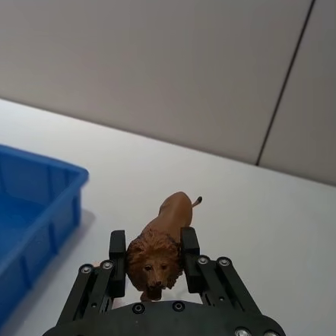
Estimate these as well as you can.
The distance from the camera to the lion near (164,243) is one hundred sixty-two millimetres.
The camera's distance to the surface at (9,286) comes out to two hundred thirty-eight millimetres.
The camera sees the surface at (49,151) at a depth of four hundred ninety-one millimetres.
The depth of the surface at (317,48) is four hundred thirty-four millimetres.
The camera sees the surface at (118,193) at a depth of four hundred twenty-one millimetres.
The picture puts the surface at (85,224) at a depth of three hundred sixty-two millimetres.
Between the surface at (69,29) and the surface at (218,10), the more distant from the lens is the surface at (69,29).
